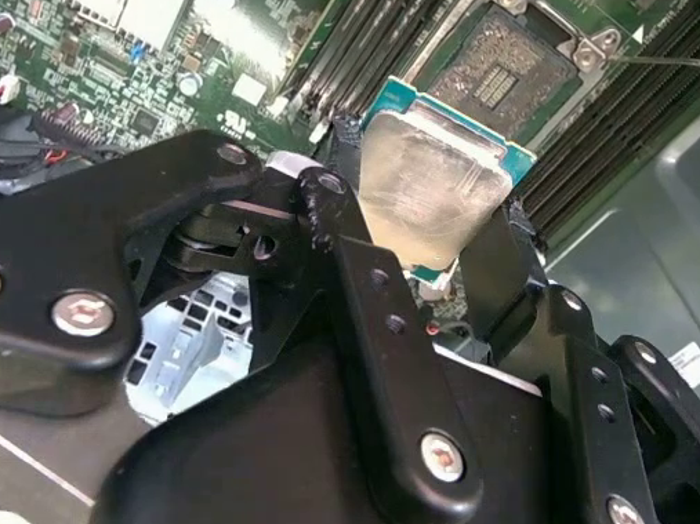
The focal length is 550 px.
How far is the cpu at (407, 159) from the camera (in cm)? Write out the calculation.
Real size ≈ 4.4 cm
Edge pixels: (362, 121), (484, 222)
Apparent size = sqrt((484 - 362)^2 + (222 - 121)^2) = 158 px
Depth = focal length * real size / apparent size = 550 * 4.4 / 158 = 15.3 cm
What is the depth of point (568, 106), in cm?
26.1
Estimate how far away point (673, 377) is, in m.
0.108
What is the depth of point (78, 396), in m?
0.058
